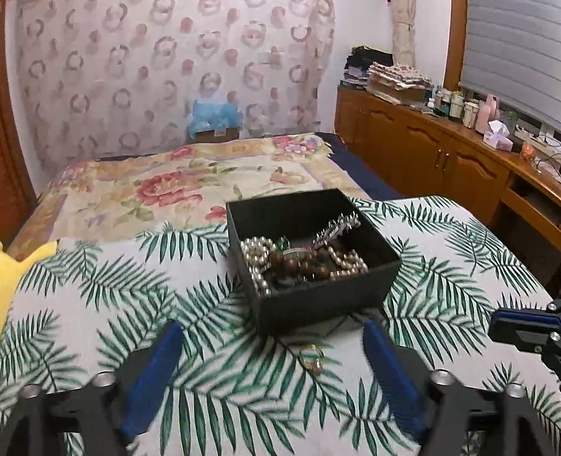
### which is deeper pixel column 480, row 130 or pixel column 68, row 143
The more distant is pixel column 68, row 143.

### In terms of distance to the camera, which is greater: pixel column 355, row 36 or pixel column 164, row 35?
It's pixel column 355, row 36.

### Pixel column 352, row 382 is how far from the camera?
0.2 meters or so.

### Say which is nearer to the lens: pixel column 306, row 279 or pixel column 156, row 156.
It looks like pixel column 306, row 279 is nearer.

